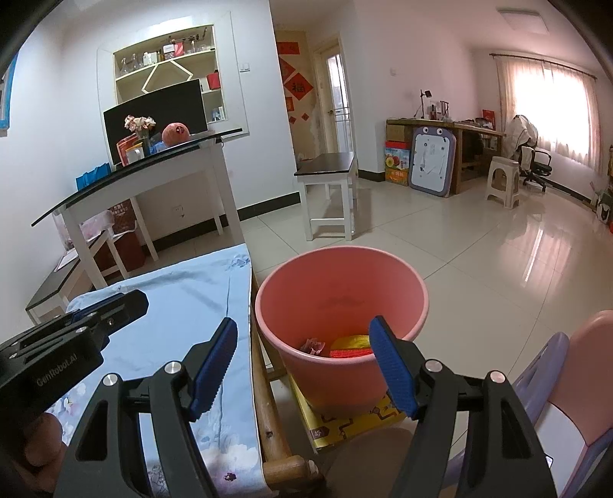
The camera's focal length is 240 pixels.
Would point [444, 154] be more than 0.76 m from the camera in this shot? (yes/no)
Yes.
Could you check if point [206, 171] is closer to the camera than 3 m? (yes/no)
Yes.
What distance separates point [397, 118] from the camera? Answer in meters. Number only.
2.293
What's the z-distance of point [127, 167] from the camera? Answer in meters. Number only.
0.447
Between point [146, 129] and point [146, 369], which is at greater depth?
point [146, 129]
How far does the camera sit from point [351, 307]? Answer in meters. Number only.
0.424
